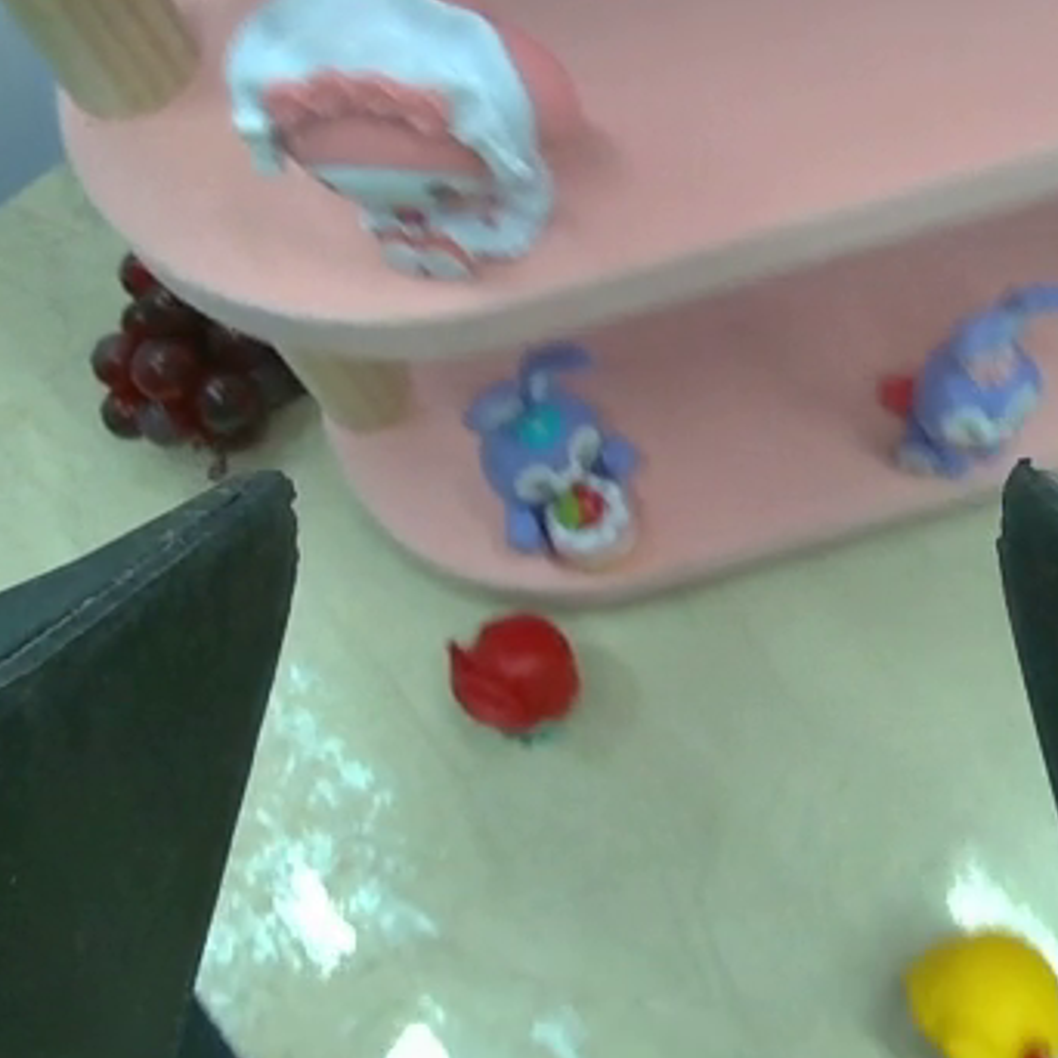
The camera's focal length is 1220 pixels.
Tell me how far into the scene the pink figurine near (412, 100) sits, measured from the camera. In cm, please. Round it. 19
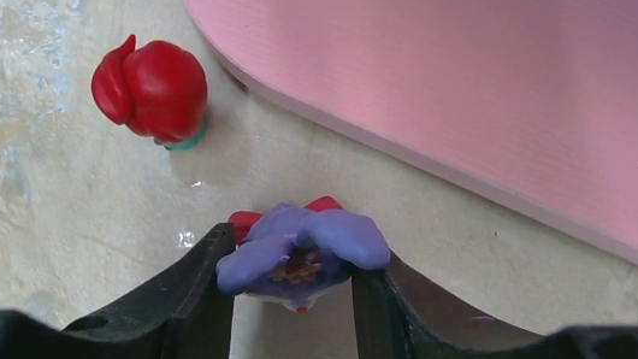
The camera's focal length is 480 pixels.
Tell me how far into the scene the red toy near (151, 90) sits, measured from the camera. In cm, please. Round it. 15
